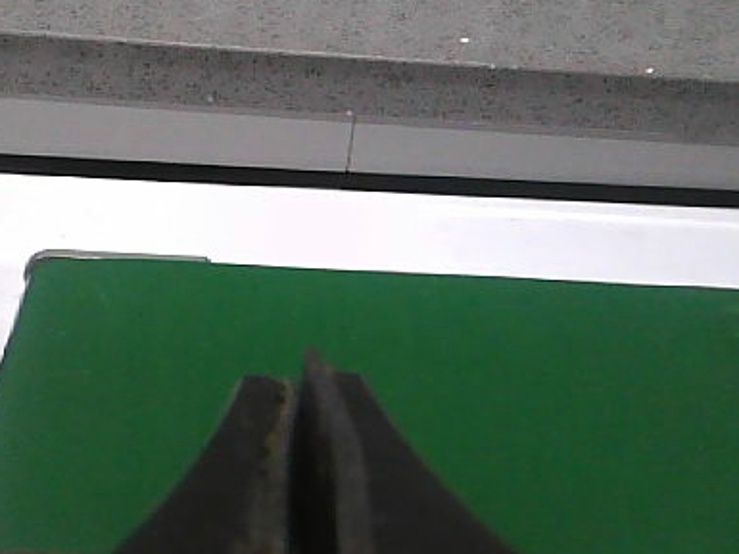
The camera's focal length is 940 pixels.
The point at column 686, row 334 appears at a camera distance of 0.423 meters.
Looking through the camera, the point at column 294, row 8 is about 0.584 meters away.
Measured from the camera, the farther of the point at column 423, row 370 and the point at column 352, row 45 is the point at column 352, row 45.
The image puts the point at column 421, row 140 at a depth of 0.590 meters.
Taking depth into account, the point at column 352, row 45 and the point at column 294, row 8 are 0.058 meters apart.
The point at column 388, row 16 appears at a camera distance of 0.590 meters.
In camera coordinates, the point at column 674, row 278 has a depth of 0.575 meters.
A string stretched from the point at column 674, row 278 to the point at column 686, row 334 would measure 0.160 meters.
